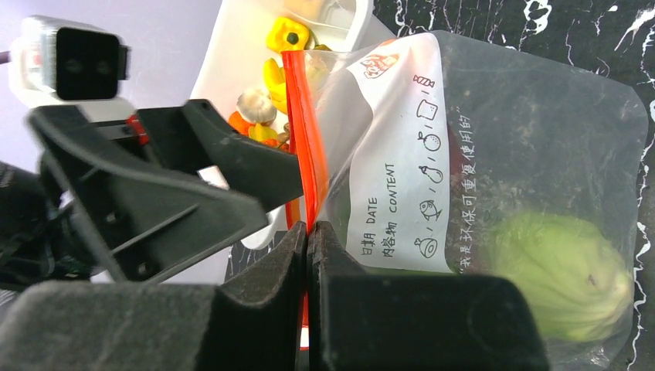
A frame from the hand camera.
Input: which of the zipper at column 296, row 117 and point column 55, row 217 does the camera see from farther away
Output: Point column 55, row 217.
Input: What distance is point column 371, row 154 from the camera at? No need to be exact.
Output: 16 cm.
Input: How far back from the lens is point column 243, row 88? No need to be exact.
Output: 68 cm.
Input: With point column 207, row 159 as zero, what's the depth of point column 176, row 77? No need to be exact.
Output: 43 cm.
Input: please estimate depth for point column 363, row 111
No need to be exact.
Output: 16 cm.
